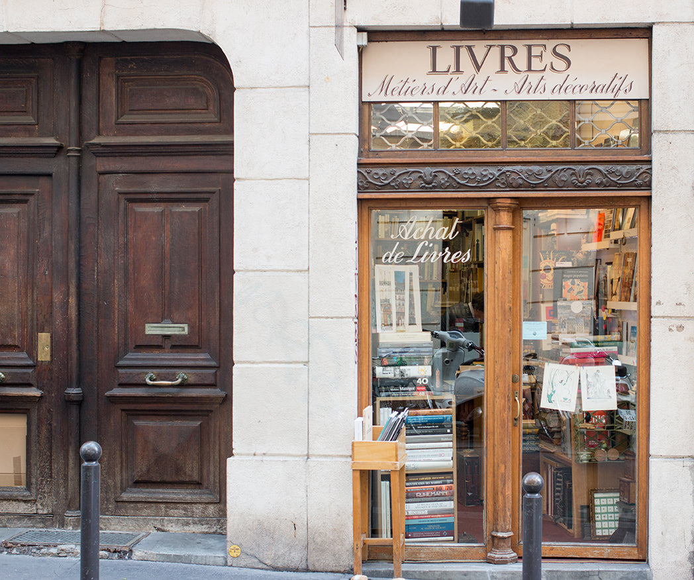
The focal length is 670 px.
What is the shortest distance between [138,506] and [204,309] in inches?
66.0

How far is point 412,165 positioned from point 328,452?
7.18 feet

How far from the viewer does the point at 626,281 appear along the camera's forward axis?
4.91m

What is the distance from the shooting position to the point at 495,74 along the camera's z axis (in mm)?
4922

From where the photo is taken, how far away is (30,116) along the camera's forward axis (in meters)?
5.46

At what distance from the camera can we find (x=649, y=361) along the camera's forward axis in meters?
4.80

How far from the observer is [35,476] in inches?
212

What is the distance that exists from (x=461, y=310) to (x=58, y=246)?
325 centimetres

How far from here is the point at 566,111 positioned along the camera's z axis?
4.93m

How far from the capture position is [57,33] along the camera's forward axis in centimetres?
504

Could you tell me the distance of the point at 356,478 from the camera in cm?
432

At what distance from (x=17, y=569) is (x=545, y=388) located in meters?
4.05

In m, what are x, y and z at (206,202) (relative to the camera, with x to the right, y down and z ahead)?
(-1.13, -0.70, 5.38)

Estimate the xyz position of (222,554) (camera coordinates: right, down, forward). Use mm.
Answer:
(-913, 1935, 4871)

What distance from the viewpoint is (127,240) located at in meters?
5.38

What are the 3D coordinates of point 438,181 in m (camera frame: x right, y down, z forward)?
(0.67, -0.79, 4.89)

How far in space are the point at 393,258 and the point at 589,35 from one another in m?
2.17

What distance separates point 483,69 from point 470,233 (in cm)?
122
